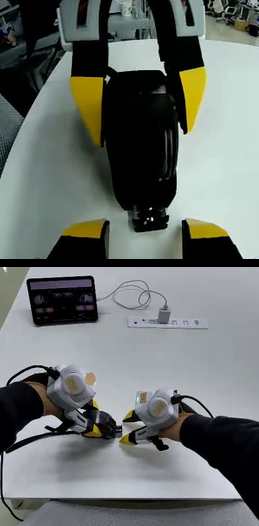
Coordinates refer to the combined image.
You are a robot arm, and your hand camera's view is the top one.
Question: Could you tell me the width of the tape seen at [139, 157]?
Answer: 1.7 inches.

